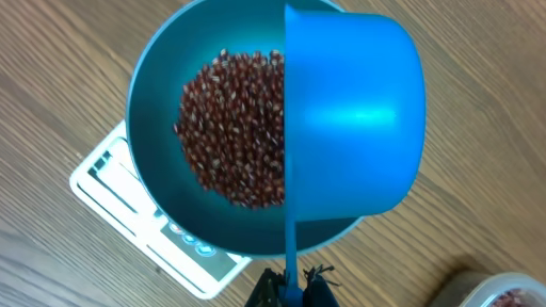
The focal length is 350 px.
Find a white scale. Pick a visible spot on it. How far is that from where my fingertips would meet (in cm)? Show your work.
Where the fingertips would meet: at (301, 291), depth ≈ 9.5 cm
White scale: at (204, 268), depth ≈ 29.2 cm
Forward = object depth - fingertip depth = 29.2 - 9.5 = 19.7 cm
Right of the fingertips ≈ -8.3 cm
Down from the fingertips ≈ 5.3 cm
Straight-line distance = √(forward² + right² + down²) = √(19.7² + (-8.3)² + 5.3²) = 22.0 cm
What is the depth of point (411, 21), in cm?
32.8
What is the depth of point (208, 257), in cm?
29.1
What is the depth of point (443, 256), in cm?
34.7
